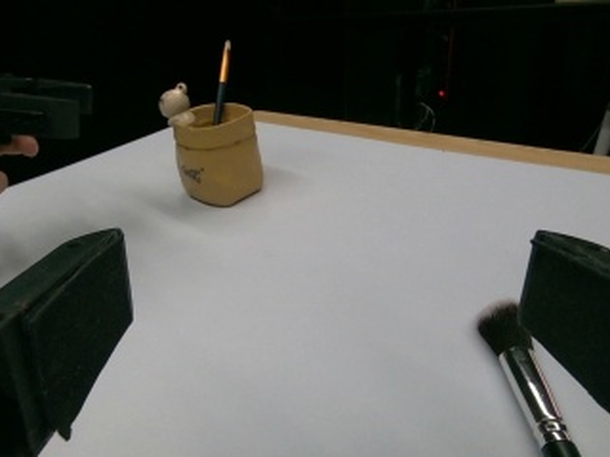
Question: How far is the point at (307, 153) to the brush located at (523, 379)?
Answer: The distance is about 13.7 in.

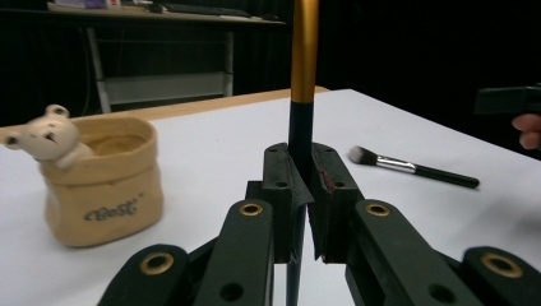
Question: How far is the point at (197, 66) to the slim brush handle located at (300, 121)?
Answer: The distance is about 73.0 in.

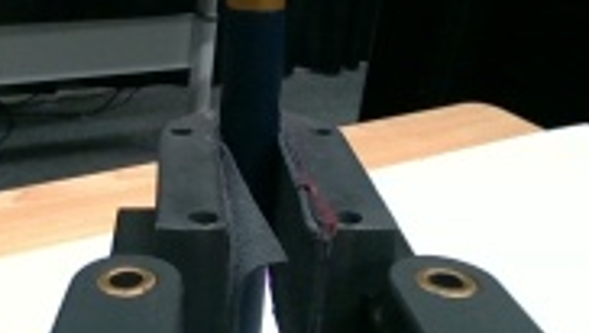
Question: How far is the point at (467, 43) to the point at (33, 8)?
Answer: The distance is about 40.3 in.

